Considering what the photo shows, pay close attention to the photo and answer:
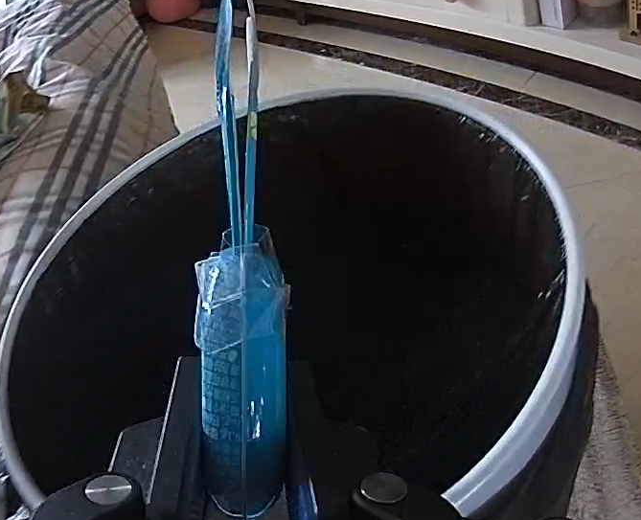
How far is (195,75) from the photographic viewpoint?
55.57 inches

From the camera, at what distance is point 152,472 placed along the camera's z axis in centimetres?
8.4

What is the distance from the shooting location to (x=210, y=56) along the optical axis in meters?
1.459

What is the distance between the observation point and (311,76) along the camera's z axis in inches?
49.69

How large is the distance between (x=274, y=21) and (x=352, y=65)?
0.381 m

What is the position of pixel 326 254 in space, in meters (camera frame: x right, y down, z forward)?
(0.003, -0.003, 0.290)

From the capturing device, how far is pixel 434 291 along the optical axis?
0.270 metres

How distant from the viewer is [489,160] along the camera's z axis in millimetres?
206

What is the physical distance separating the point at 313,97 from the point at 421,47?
1.056 meters

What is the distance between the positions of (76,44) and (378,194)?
0.373 meters

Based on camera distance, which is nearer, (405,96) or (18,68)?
(405,96)

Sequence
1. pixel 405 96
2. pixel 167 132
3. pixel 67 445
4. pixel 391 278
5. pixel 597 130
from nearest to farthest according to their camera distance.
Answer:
pixel 67 445, pixel 405 96, pixel 391 278, pixel 167 132, pixel 597 130

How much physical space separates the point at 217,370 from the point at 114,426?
0.512ft

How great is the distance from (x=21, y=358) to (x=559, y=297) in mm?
179

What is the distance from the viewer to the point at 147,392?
25.0 cm

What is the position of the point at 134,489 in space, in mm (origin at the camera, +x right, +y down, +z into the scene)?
(-25, 33, 76)

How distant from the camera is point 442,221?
0.249 meters

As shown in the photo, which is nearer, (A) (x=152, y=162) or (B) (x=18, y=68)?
(A) (x=152, y=162)

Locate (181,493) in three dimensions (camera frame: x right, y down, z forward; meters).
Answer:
(-0.019, 0.034, 0.079)

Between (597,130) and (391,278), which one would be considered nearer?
(391,278)

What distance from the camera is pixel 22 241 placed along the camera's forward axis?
0.879 feet

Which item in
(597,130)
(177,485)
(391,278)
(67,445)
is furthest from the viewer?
(597,130)
